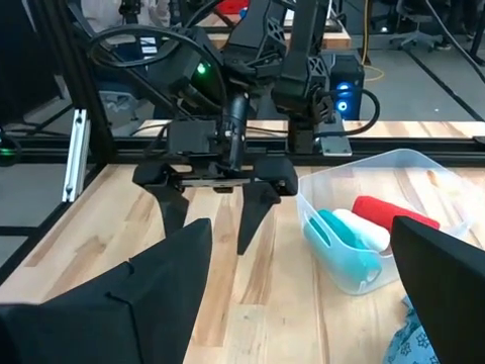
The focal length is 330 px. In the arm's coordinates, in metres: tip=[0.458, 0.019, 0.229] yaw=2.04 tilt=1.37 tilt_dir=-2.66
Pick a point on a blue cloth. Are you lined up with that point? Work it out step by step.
Blue cloth: at (402, 349)
Spot straight below the gripper: below the picture
Offset right in the picture: about 0.083 m
Offset up in the picture: about 0.072 m
Picture right, in the arm's axes = (cos(yaw), sin(yaw)) = (cos(2.04), sin(2.04)) = (-0.452, 0.892)
Picture up, in the arm's axes = (-sin(yaw), cos(yaw)) = (-0.892, -0.452)
Move = offset right * picture right + offset up * picture up = 0.083 * (-0.452, 0.892) + 0.072 * (-0.892, -0.452) = (-0.102, 0.041) m
New position = tip + move = (0.458, 0.019) + (-0.102, 0.041) = (0.356, 0.060) m
Length of the move = sqrt((-0.102)^2 + 0.041^2) = 0.110 m
Lined up (within 0.02 m)? 0.110 >= 0.02, so no
